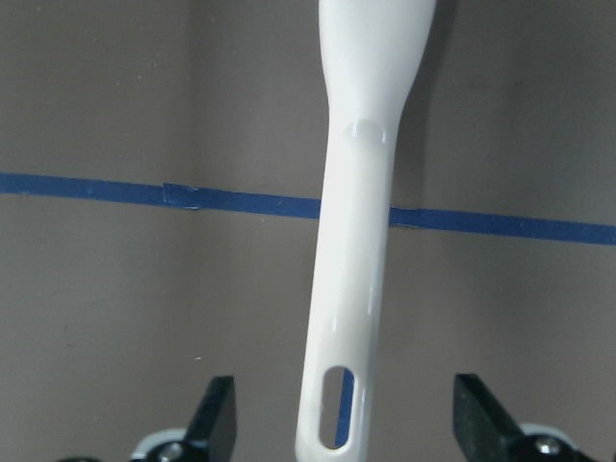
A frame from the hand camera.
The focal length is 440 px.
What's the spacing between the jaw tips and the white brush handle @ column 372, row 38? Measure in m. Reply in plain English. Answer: From the end effector fingertips to the white brush handle @ column 372, row 38 it is 0.122 m.
